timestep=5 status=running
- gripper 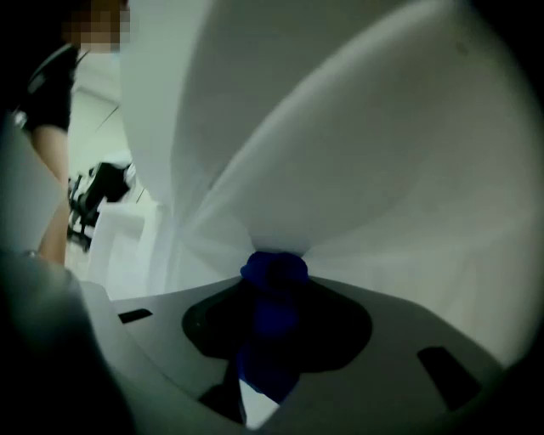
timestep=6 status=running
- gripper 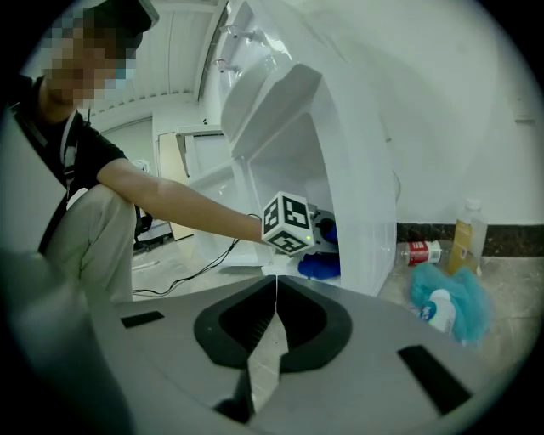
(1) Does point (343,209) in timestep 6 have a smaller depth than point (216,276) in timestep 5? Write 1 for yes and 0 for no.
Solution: 0
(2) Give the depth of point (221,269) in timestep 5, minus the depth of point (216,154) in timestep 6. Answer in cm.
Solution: -60.7 cm
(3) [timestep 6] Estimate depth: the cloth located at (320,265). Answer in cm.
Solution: 25.7 cm
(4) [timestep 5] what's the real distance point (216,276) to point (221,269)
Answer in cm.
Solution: 0.8 cm
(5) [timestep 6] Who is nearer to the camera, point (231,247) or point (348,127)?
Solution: point (348,127)
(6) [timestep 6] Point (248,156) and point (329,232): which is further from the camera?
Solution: point (248,156)
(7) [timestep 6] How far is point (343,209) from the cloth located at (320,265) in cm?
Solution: 15.9 cm
